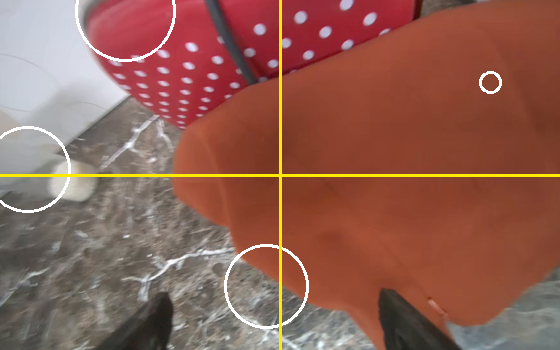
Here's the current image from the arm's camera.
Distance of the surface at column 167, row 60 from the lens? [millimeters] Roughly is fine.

154 millimetres

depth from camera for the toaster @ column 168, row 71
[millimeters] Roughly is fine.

165 millimetres

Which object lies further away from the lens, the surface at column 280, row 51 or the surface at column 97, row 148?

the surface at column 97, row 148

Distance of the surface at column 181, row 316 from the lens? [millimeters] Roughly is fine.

265 millimetres

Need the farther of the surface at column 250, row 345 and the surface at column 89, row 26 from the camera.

the surface at column 250, row 345

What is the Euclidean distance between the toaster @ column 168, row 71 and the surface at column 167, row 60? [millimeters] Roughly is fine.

12 millimetres

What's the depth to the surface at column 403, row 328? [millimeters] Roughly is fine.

78 millimetres

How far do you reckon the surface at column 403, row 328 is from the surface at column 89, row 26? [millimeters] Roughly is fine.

241 millimetres

